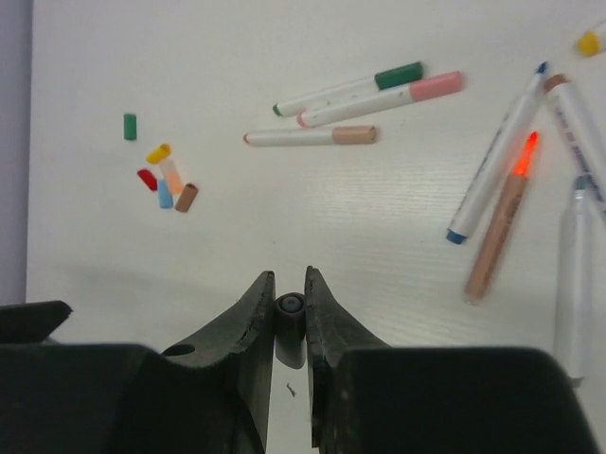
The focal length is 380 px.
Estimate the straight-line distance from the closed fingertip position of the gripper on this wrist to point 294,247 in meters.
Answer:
0.164

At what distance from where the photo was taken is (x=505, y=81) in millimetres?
221

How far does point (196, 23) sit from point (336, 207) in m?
0.266

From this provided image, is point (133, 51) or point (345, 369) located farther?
point (133, 51)

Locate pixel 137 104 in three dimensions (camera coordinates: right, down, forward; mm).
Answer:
(-206, -155, 458)

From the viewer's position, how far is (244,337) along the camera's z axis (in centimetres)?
8.1

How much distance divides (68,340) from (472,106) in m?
0.629

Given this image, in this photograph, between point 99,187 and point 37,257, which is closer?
point 99,187

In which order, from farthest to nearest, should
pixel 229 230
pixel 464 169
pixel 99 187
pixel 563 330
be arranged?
1. pixel 99 187
2. pixel 229 230
3. pixel 464 169
4. pixel 563 330

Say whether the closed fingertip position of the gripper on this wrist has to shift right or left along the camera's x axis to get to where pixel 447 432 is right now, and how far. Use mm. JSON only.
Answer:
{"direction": "right", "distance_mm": 17}

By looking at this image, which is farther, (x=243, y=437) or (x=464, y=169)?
(x=464, y=169)

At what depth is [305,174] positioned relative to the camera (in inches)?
12.11

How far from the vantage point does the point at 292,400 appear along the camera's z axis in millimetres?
315

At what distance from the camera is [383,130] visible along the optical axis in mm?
267

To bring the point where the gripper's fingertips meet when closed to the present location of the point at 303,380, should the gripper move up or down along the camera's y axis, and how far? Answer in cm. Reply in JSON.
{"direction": "down", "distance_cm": 10.6}

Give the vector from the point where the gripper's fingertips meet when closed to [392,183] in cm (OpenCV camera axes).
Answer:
(6.7, -5.1, 11.4)

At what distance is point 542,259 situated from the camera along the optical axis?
20.9 centimetres

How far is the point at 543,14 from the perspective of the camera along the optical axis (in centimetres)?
20.9

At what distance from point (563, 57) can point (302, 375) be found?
0.280m

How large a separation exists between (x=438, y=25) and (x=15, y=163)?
69.5 centimetres

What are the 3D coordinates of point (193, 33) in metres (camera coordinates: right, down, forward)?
(-0.118, -0.209, 0.395)

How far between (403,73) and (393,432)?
0.844 ft

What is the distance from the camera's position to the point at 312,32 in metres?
0.304

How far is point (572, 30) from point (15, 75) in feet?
2.525

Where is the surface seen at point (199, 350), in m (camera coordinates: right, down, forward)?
(-0.020, 0.023, 0.072)

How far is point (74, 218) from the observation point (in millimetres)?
563

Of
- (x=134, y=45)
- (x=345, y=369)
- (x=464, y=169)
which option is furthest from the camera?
(x=134, y=45)
